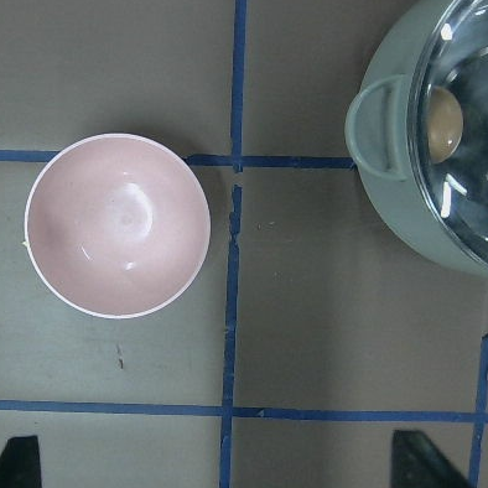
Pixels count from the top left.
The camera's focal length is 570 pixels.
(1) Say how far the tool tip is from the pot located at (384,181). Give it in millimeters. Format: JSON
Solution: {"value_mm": 329}
